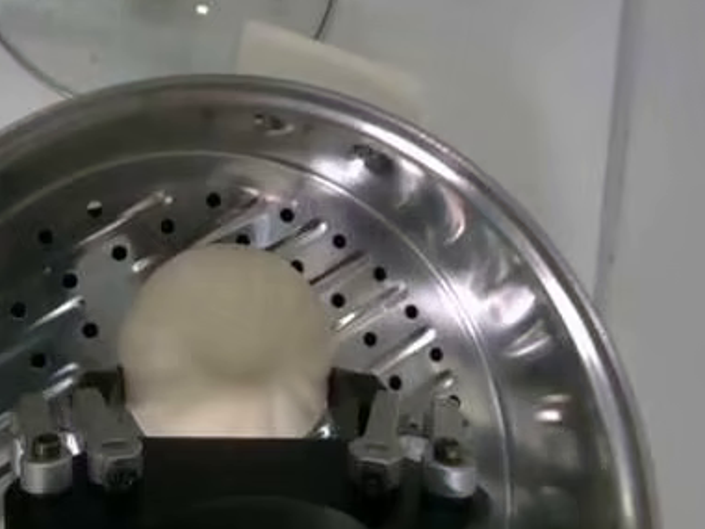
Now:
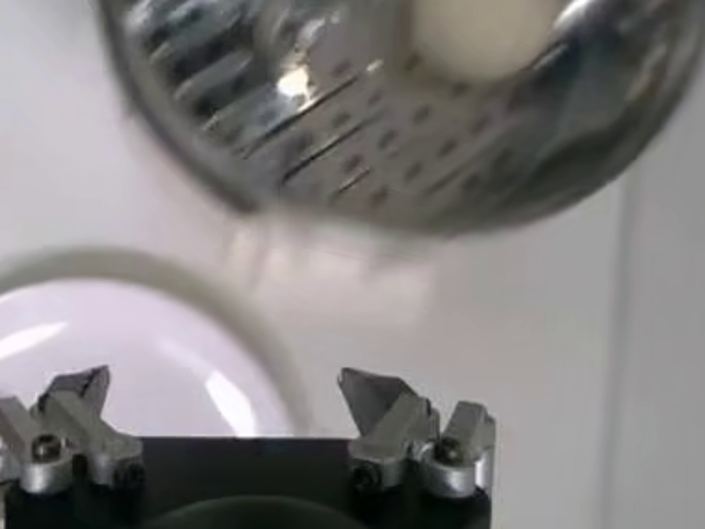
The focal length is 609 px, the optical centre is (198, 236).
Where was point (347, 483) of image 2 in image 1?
on the gripper
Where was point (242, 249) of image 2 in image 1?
out of view
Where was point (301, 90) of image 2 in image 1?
out of view
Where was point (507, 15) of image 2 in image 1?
out of view
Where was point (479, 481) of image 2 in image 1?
on the gripper
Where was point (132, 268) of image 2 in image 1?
out of view
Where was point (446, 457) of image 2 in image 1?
on the gripper
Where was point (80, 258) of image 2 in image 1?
out of view
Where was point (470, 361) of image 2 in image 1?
out of view
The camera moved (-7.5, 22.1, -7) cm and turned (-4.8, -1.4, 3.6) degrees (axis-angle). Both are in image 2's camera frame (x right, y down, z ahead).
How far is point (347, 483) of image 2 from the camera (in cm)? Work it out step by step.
Match in image 1: it moves with the camera, so can't triangulate
Depth by eye ≈ 15.1 cm
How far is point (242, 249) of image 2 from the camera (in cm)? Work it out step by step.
Match in image 1: out of view, so can't triangulate
Depth by eye ≈ 47.1 cm
